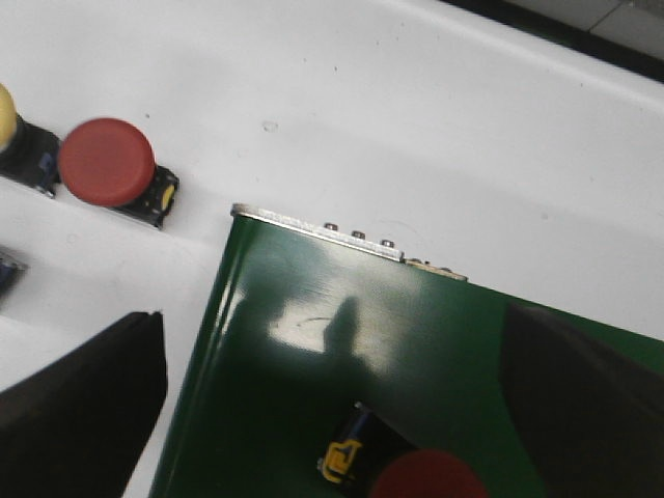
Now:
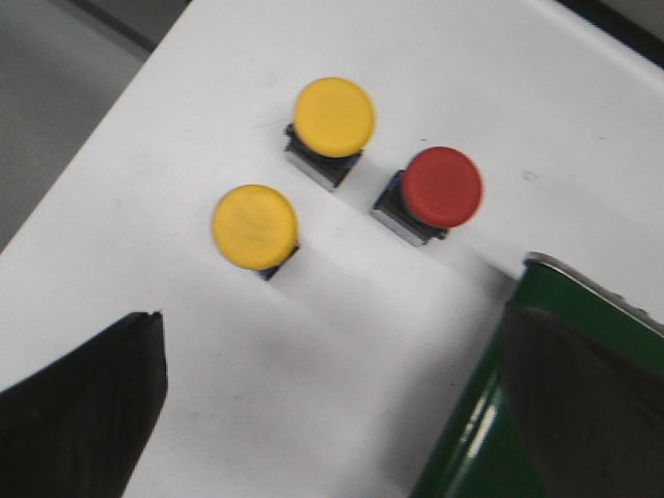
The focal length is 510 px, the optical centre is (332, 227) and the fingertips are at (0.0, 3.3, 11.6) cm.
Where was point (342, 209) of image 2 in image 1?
[71, 212]
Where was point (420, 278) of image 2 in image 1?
[174, 262]
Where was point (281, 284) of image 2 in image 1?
[19, 313]
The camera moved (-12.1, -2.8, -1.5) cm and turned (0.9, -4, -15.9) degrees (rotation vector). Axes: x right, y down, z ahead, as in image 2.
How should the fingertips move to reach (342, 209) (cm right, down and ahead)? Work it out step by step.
In image 1: (71, 212)
Lens distortion: small
Without the rotation = (71, 212) rotated by (-0.9, 4, 15.9) degrees = (127, 156)
Disparity in x = 127 - 342 = -215 px
Pixels from centre = 127 - 332 = -205 px
Depth = (focal length × move right - pixels from centre × move ahead) / disparity = (510 × (-12.1) - (-205) × (-1.5)) / (-215) = (-6171 - 307.5) / (-215) = -6478.5 / (-215) = 30.1 cm
Right of the camera = (x - centre x) × depth / focal length = (342 - 332) × 30.1 / 510 = 0.6 cm
Down from the camera = (y - centre y) × depth / focal length = (209 - 227) × 30.1 / 510 = -1.1 cm
From the fingertips = (right, down, depth) - fingertips = (0.6, -1.1, 30.1) - (0.0, 3.3, 11.6) = (0.6, -4.4, 18.5) cm
Is that point where the fingertips would close? no
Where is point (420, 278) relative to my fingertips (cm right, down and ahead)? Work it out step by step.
In image 1: (174, 262)
Lens distortion: small
Without the rotation = (174, 262) rotated by (-0.9, 4, 15.9) degrees = (207, 230)
Disparity in x = 207 - 420 = -213 px
Pixels from centre = 207 - 332 = -125 px
Depth = (focal length × move right - pixels from centre × move ahead) / disparity = (510 × (-12.1) - (-125) × (-1.5)) / (-213) = (-6171 - 187.5) / (-213) = -6358.5 / (-213) = 29.9 cm
Right of the camera = (x - centre x) × depth / focal length = (420 - 332) × 29.9 / 510 = 5.2 cm
Down from the camera = (y - centre y) × depth / focal length = (278 - 227) × 29.9 / 510 = 3.0 cm
From the fingertips = (right, down, depth) - fingertips = (5.2, 3.0, 29.9) - (0.0, 3.3, 11.6) = (5.2, -0.3, 18.3) cm
Is that point where the fingertips would close? no
